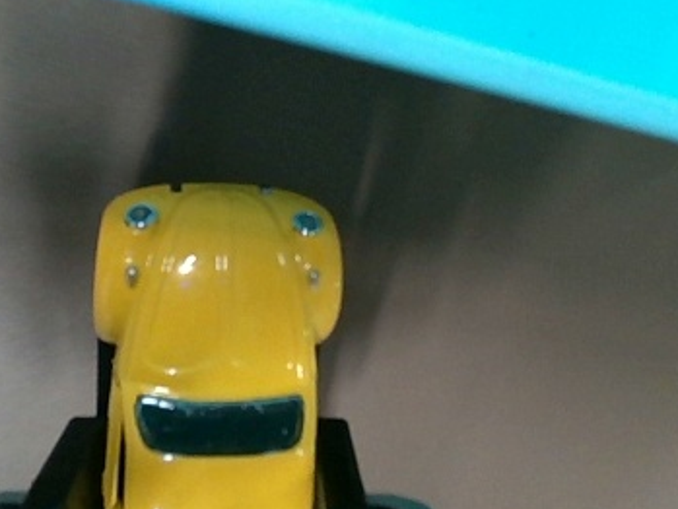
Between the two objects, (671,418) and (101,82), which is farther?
(671,418)

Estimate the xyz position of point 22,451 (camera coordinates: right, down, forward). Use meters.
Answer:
(-0.075, 0.047, 0.174)

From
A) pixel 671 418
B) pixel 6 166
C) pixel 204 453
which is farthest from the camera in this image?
pixel 671 418

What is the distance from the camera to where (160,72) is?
15.8 centimetres

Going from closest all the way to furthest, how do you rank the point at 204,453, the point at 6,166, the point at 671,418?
the point at 204,453, the point at 6,166, the point at 671,418

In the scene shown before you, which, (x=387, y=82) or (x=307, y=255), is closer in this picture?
(x=307, y=255)

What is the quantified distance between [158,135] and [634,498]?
0.546ft

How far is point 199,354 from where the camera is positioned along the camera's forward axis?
0.134 m

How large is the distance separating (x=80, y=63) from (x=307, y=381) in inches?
3.20

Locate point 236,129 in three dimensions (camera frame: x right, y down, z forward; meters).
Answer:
(-0.023, -0.028, 0.167)

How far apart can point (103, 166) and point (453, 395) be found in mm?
105

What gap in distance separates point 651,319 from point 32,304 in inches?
6.22

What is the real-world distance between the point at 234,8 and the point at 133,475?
96 millimetres

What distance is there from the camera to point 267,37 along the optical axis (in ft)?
0.534

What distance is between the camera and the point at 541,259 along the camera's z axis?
0.196 meters

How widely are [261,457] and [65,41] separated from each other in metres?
0.093

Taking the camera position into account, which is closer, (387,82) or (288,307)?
(288,307)

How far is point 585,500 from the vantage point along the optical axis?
0.221 meters

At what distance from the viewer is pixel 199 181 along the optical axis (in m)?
0.168

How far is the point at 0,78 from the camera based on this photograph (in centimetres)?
14.9

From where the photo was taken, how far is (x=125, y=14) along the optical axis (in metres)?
0.152

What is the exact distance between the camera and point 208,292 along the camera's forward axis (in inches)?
5.34

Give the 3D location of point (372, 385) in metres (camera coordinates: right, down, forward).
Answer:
(0.008, 0.032, 0.193)
